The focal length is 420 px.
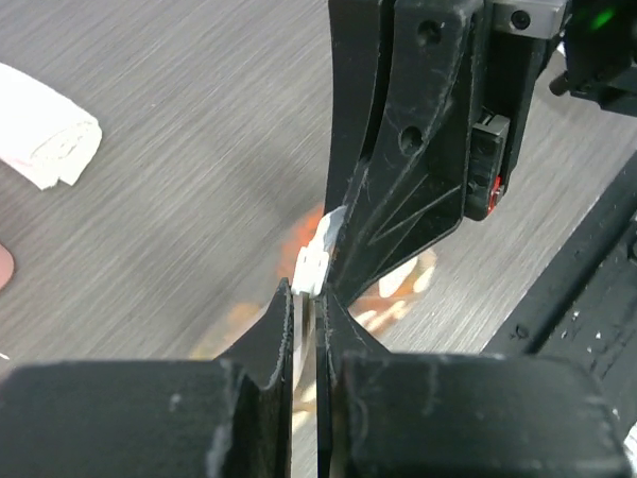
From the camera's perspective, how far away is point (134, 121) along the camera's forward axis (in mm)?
461

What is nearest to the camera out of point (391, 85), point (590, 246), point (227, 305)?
point (391, 85)

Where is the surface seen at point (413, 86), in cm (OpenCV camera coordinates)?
(3.0, -4.9, 13.3)

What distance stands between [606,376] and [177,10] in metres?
0.62

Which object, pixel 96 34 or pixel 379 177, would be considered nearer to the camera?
pixel 379 177

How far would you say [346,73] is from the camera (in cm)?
14.9

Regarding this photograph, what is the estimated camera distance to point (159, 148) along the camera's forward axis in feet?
1.49

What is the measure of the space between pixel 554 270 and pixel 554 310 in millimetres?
43

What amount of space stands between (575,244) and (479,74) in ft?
1.27

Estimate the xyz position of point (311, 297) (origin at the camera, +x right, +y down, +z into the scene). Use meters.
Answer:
(-0.002, 0.019, 0.136)

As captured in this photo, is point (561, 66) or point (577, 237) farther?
point (561, 66)

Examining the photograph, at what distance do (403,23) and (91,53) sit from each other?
1.589ft

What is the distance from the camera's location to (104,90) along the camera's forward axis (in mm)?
469

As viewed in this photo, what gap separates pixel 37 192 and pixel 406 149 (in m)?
0.44

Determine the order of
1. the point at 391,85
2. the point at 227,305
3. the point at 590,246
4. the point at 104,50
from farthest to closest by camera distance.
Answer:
the point at 104,50, the point at 590,246, the point at 227,305, the point at 391,85

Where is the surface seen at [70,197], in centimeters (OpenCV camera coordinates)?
(-26.1, -4.4, 43.5)

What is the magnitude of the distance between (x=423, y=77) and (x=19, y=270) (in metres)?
0.44

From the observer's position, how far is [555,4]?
0.382 ft

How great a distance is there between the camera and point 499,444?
0.03m

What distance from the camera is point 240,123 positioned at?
465 millimetres

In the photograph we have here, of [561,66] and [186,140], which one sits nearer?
[186,140]

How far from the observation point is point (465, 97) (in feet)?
0.45

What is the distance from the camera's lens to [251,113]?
469 millimetres
